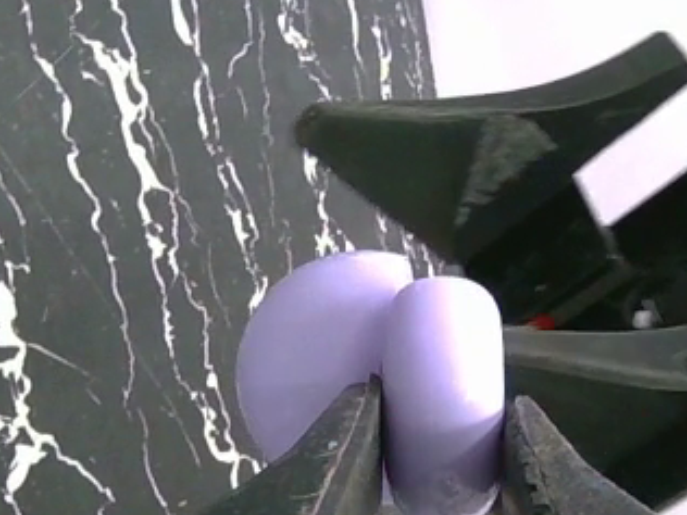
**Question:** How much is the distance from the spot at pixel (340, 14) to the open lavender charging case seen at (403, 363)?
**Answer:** 46.5 cm

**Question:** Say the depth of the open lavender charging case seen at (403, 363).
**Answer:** 13.4 cm

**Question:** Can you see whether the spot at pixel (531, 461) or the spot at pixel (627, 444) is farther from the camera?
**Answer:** the spot at pixel (627, 444)

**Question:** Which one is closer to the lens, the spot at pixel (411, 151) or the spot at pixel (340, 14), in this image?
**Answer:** the spot at pixel (411, 151)

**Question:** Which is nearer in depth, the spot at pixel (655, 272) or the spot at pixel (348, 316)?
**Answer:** the spot at pixel (348, 316)

